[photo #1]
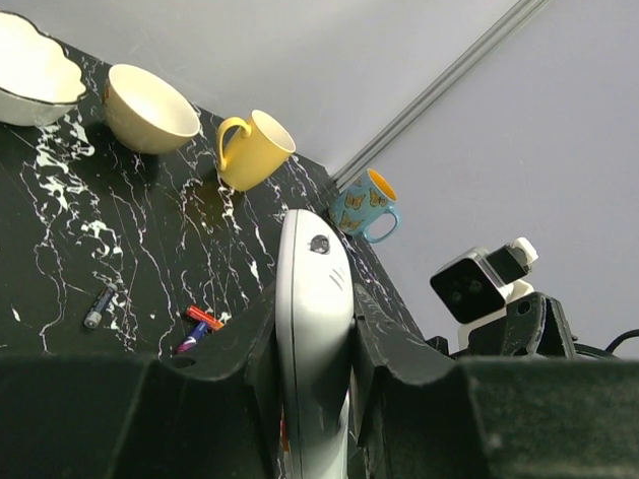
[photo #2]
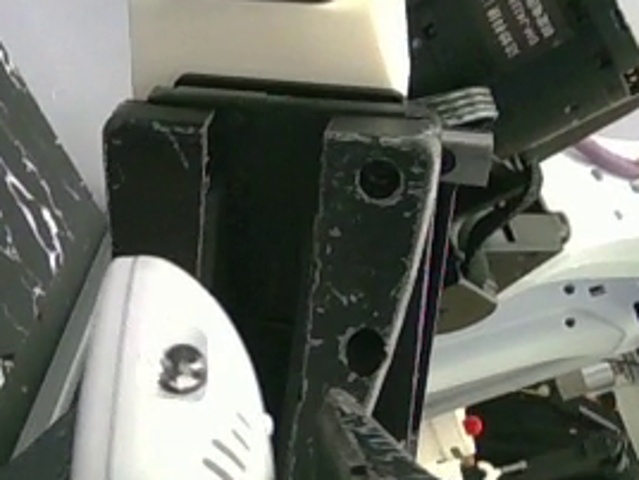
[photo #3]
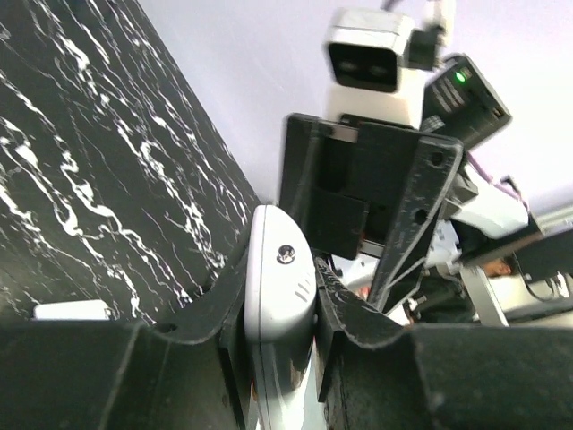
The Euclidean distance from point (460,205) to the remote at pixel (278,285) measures 30.4 centimeters.
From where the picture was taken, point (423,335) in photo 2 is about 22.2 centimeters away.
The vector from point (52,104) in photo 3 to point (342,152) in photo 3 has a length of 33.0 centimeters.
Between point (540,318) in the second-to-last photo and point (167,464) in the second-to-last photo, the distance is 45.2 centimeters.
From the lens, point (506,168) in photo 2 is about 29.5 centimeters away.
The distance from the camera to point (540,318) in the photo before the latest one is 51.9 centimeters.
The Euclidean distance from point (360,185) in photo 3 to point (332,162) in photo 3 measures 2.5 centimeters.
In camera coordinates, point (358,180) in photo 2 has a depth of 17.8 centimeters.
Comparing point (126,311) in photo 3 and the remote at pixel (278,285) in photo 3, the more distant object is point (126,311) in photo 3.
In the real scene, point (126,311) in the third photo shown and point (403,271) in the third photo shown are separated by 28.2 centimeters, point to point.
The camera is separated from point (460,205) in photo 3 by 34.0 centimeters.
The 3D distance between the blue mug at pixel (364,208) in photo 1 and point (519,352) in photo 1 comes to 57.5 centimeters.
